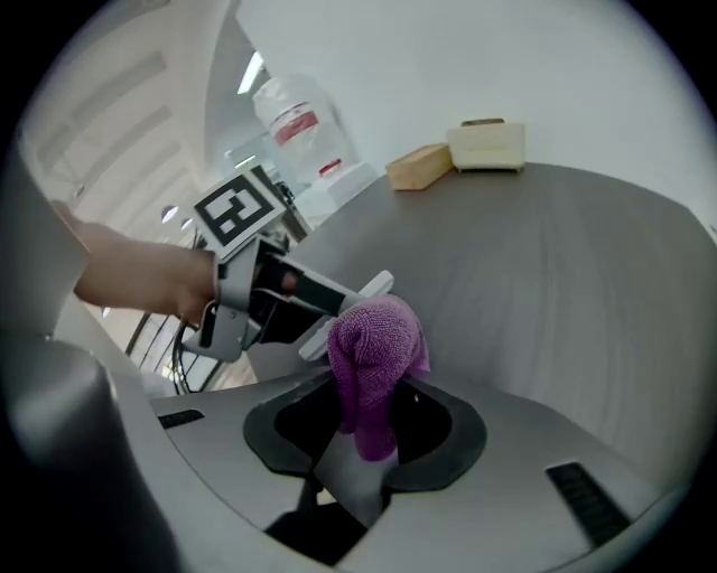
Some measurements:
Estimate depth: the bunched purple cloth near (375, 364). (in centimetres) 7.9
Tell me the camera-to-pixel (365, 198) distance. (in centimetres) 53.9
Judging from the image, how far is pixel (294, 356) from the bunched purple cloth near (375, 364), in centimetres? 18.1
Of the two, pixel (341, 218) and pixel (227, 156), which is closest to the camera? pixel (341, 218)
